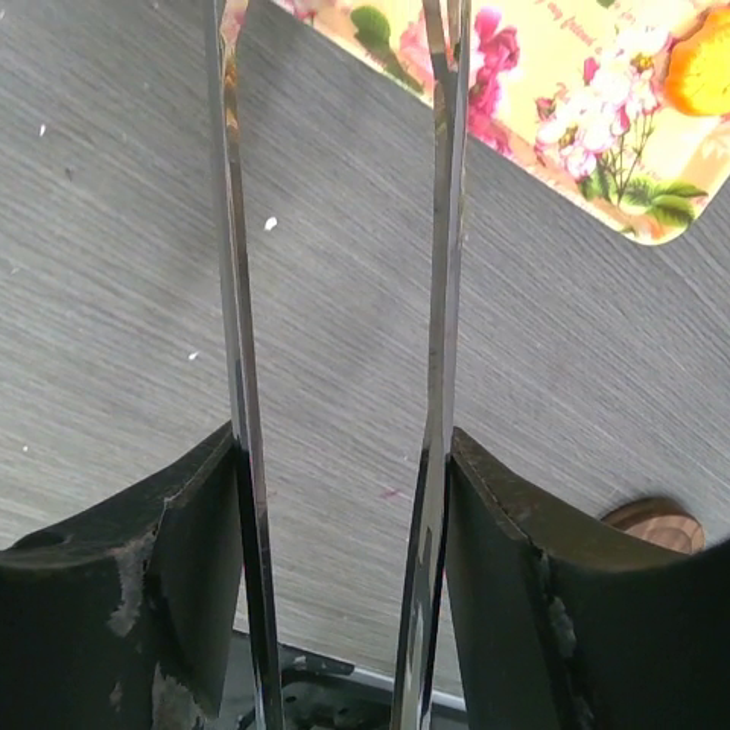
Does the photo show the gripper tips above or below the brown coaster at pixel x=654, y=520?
above
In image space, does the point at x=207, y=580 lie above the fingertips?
no
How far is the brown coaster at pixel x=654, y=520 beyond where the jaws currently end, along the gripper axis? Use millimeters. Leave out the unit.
72
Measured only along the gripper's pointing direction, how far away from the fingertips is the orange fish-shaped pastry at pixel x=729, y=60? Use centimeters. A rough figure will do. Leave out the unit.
15
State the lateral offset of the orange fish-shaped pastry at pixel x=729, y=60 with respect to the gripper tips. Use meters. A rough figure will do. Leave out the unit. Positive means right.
+0.14
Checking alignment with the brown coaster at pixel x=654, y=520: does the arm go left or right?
right
